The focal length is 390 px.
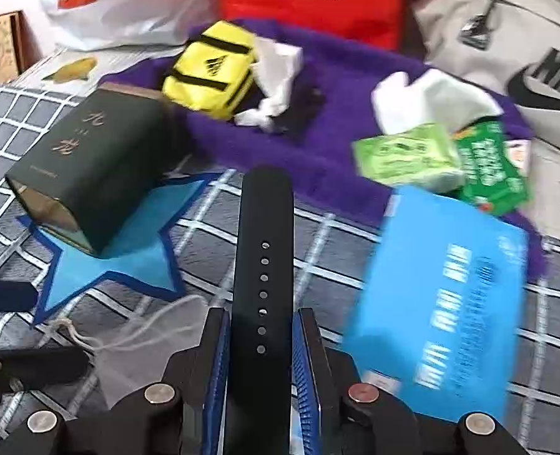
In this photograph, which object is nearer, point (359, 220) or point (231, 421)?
point (231, 421)

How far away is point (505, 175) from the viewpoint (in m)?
0.245

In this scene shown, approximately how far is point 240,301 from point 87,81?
1.352 ft

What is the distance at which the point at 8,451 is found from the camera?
50 mm

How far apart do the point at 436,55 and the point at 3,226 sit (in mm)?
465

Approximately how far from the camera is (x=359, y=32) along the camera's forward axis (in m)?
0.391

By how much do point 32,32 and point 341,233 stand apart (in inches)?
33.56

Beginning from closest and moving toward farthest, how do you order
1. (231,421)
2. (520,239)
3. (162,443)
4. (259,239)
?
1. (162,443)
2. (231,421)
3. (259,239)
4. (520,239)

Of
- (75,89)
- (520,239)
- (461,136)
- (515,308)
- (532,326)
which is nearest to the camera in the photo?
(515,308)

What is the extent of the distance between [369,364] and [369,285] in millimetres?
41

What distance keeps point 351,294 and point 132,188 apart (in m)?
0.170

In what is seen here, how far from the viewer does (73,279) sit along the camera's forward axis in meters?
0.239

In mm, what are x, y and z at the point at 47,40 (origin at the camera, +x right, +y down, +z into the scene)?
(-517, -420, 671)

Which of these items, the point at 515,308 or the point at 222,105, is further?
the point at 222,105

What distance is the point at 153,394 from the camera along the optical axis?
75mm

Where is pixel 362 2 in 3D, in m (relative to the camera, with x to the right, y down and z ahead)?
(0.093, -0.245, 0.363)

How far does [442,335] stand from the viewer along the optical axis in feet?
0.516

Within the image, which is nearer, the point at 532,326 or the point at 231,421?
the point at 231,421

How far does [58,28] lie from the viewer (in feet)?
1.457

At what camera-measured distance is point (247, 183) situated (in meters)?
0.149

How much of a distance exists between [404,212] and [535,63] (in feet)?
0.868

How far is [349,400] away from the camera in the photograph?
0.253 feet

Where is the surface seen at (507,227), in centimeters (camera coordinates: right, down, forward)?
(13.4, 0.0, 19.7)
